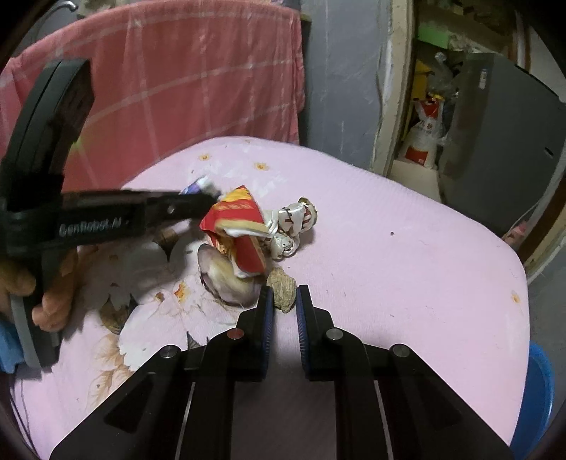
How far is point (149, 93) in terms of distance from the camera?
19.7 centimetres

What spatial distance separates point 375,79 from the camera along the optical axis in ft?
1.308

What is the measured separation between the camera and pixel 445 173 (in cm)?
92.3

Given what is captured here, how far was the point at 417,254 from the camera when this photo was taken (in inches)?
5.35

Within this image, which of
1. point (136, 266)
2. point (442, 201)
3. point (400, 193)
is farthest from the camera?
point (442, 201)

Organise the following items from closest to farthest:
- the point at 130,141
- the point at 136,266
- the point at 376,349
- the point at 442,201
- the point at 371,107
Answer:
1. the point at 376,349
2. the point at 136,266
3. the point at 130,141
4. the point at 371,107
5. the point at 442,201

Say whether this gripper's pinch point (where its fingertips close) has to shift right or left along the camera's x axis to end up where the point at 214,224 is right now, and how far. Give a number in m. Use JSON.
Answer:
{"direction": "left", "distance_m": 0.033}

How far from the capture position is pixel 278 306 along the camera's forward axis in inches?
4.58

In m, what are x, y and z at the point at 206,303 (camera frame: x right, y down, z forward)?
(-0.043, 0.038, 0.115)

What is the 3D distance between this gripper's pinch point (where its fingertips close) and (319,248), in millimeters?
43

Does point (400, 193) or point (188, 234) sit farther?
point (400, 193)

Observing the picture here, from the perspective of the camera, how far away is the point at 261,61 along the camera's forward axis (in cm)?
31.4

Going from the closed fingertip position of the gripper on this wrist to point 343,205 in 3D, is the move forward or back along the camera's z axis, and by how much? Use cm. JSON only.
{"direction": "forward", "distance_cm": 4.7}

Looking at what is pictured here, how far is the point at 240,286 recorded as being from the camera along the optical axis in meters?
0.112

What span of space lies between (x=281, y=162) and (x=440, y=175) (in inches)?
50.24

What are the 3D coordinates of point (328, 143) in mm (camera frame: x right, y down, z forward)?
(144, -277, 605)

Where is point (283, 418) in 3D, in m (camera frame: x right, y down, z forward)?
(0.001, 0.083, 0.073)

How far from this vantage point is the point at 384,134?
497 mm

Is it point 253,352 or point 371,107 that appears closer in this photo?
point 253,352

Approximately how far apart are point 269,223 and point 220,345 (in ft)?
0.268

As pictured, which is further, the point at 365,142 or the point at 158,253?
the point at 365,142

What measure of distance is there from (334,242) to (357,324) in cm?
6.2

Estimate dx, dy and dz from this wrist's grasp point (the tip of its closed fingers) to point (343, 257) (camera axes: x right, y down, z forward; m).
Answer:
(0.041, -0.022, 0.011)

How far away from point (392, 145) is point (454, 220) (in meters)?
0.470

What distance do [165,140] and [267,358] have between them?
31.1 cm

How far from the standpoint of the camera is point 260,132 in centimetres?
41.9

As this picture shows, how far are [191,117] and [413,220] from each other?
0.324 m
